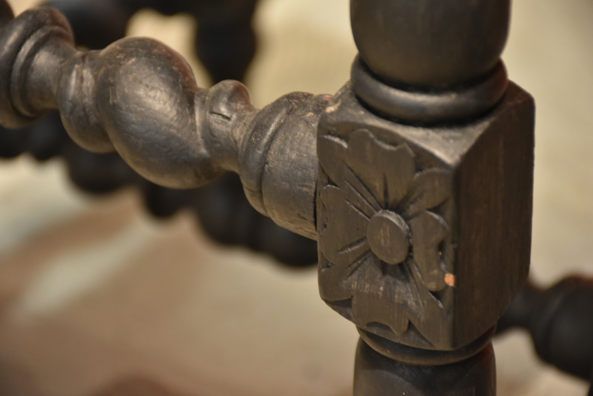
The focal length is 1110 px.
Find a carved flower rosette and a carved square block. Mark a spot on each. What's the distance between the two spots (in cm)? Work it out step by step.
Carved flower rosette: at (385, 238), depth ~ 26.9 cm
Carved square block: at (423, 221), depth ~ 26.2 cm
Difference across the image ~ 1.0 cm
Depth difference = 26.9 - 26.2 = 0.7 cm
Total distance = sqrt(difference across the image**2 + depth difference**2) = sqrt(1.0**2 + 0.7**2) = 1.2 cm
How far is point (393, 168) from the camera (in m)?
0.26
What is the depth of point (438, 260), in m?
0.26
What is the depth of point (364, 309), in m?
0.29
